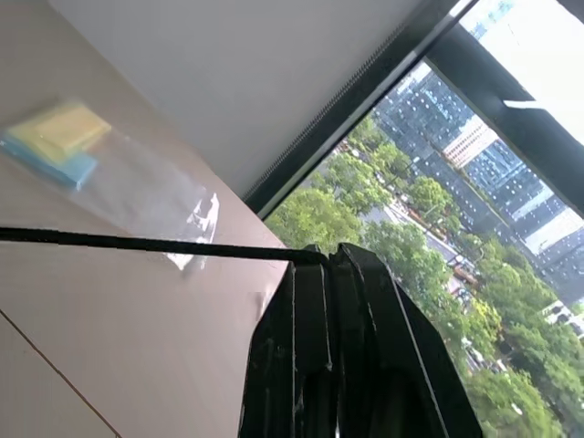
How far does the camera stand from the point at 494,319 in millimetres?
995

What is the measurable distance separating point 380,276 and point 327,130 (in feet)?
2.524

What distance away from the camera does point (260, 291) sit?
0.479m

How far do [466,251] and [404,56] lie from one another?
0.538 m

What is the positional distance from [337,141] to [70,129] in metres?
0.607

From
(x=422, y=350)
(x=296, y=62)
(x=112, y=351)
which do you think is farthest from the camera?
(x=296, y=62)

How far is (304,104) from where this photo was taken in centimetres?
79.8

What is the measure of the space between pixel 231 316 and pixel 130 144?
0.271 metres

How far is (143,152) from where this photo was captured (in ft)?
1.656

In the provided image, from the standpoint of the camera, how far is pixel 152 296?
0.345 m

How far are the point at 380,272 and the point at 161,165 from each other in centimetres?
48.8

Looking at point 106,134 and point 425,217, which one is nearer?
point 106,134

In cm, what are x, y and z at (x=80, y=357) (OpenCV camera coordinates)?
(-15.2, 10.1, 26.2)

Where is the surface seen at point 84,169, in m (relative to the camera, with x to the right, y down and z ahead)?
(-0.215, -0.054, 0.377)

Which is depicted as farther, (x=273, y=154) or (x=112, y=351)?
(x=273, y=154)

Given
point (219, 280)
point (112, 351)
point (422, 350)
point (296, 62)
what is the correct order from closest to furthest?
point (422, 350)
point (112, 351)
point (219, 280)
point (296, 62)

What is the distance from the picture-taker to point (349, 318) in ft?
0.223

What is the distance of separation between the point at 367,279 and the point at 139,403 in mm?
265

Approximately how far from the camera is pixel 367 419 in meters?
0.064

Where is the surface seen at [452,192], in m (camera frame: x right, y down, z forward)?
(0.433, -0.071, 0.942)

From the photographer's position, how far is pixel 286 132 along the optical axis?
813mm

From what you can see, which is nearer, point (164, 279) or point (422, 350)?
point (422, 350)

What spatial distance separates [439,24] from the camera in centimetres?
73.6
